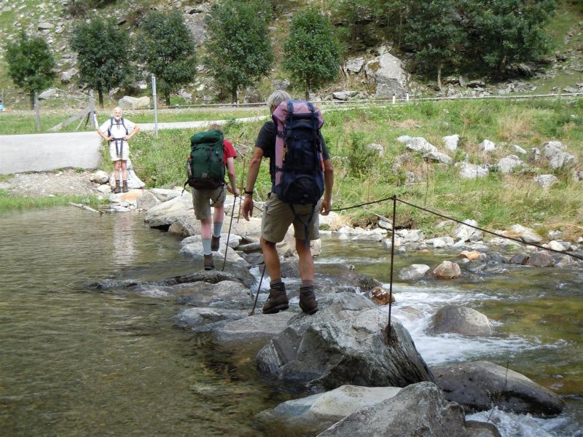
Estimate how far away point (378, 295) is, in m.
7.03
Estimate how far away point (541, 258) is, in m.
9.26
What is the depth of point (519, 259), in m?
9.43
